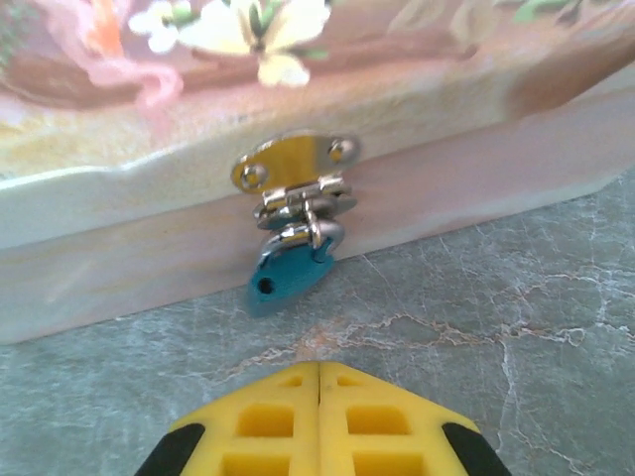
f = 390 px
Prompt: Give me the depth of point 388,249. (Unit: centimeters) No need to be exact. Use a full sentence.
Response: Relative to the camera, point 388,249 sits at a depth of 14 centimeters.

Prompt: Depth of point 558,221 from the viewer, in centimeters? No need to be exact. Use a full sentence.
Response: From the lens, point 558,221 is about 14 centimeters away.

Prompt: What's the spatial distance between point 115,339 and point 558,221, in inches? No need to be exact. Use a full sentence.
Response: The actual distance between point 115,339 and point 558,221 is close to 6 inches.

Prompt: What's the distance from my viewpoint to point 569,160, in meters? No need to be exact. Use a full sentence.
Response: Measured from the camera, point 569,160 is 0.11 meters away.

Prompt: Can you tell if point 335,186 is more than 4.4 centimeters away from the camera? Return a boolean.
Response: true

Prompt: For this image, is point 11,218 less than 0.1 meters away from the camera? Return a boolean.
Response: true

